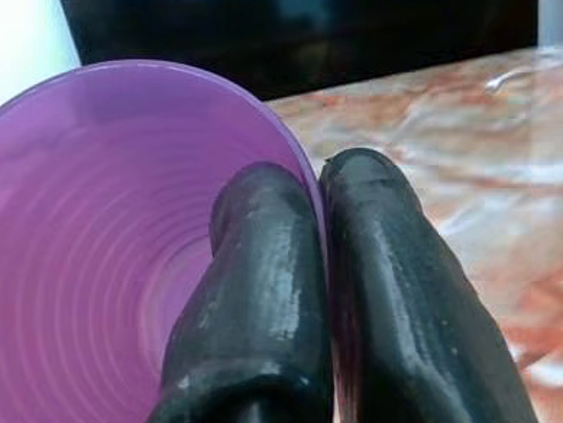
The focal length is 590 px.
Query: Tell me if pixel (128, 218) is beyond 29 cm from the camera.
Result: No.
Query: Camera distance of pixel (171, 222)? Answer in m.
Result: 0.144 m.
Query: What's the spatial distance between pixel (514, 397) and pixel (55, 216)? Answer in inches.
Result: 3.9 in.
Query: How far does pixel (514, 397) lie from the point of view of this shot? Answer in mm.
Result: 67 mm.
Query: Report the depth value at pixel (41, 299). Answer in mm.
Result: 127 mm.
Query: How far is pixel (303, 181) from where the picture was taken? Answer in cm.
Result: 9.4 cm.
